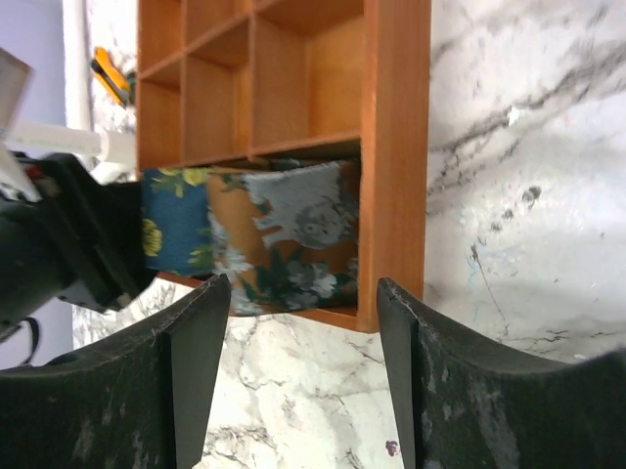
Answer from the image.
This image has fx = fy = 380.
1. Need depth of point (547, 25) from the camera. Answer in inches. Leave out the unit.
6.3
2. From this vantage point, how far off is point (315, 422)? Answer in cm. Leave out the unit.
25.9
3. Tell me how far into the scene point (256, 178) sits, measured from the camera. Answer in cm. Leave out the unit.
16.4
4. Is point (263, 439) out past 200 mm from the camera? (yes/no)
Yes.
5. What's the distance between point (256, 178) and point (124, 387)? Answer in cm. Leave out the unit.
10.8
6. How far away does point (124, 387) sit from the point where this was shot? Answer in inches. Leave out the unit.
2.8
